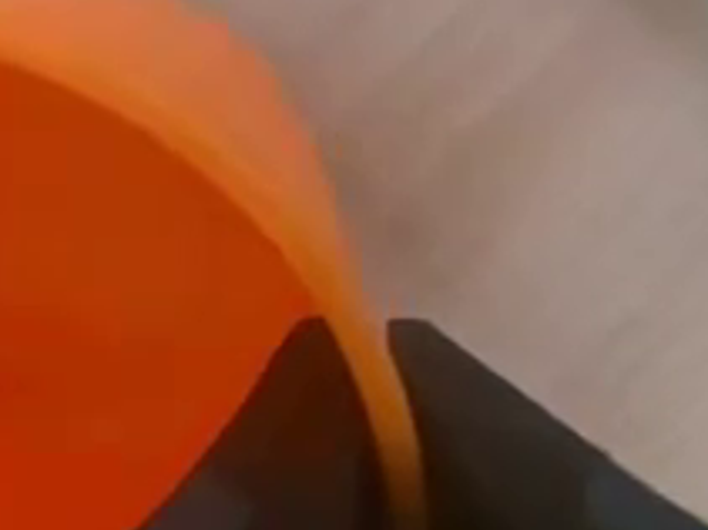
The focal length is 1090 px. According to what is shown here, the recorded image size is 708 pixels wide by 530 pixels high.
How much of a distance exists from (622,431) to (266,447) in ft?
0.40

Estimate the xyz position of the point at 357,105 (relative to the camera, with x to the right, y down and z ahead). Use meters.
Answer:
(0.000, -0.026, 0.176)

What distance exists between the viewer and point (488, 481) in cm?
7.8

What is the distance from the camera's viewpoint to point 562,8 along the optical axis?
0.566 ft

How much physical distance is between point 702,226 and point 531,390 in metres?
0.04

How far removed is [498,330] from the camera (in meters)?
0.18

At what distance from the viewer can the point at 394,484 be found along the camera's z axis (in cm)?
8.5

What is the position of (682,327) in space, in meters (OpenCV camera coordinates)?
(0.054, 0.010, 0.184)

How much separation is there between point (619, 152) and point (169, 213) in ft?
0.24

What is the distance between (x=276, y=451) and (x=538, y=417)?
0.02 m

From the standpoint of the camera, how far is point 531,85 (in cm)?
17.5

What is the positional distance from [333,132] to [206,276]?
3.2 centimetres

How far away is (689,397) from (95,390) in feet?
0.32

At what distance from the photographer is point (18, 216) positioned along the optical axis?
163 millimetres

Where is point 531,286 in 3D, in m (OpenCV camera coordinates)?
(0.029, 0.003, 0.182)

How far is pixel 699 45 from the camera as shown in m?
0.17

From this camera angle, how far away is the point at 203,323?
0.17 metres

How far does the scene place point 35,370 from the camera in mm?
167
